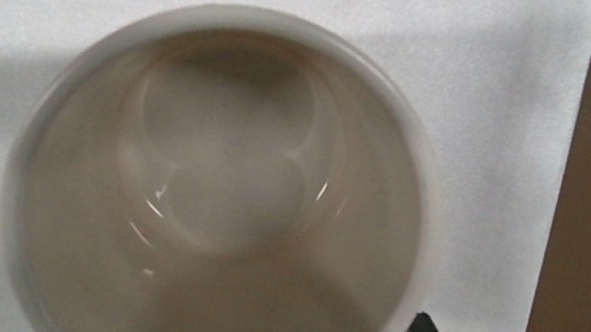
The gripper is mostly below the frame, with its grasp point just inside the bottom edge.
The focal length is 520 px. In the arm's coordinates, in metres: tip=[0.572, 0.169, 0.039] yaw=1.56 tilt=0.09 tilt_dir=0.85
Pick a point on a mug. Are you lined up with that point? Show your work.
Mug: pixel (219, 214)
Going straight down, the gripper lands at: (251, 321)
Gap right in the picture: about -0.011 m
Gap up in the picture: about 0.028 m
Picture right, in the arm's axes = (cos(yaw), sin(yaw)) = (cos(1.56), sin(1.56)) = (0.011, 1.000)
Picture up, in the arm's axes = (-sin(yaw), cos(yaw)) = (-1.000, 0.011)
Move = gap right * picture right + gap up * picture up = -0.011 * (0.011, 1.000) + 0.028 * (-1.000, 0.011) = (-0.028, -0.011) m
New position = tip + move = (0.572, 0.169) + (-0.028, -0.011) = (0.544, 0.158) m
Distance to move = sqrt((-0.028)^2 + (-0.011)^2) = 0.030 m
Lined up (within 0.02 m)? 0.030 >= 0.02, so no
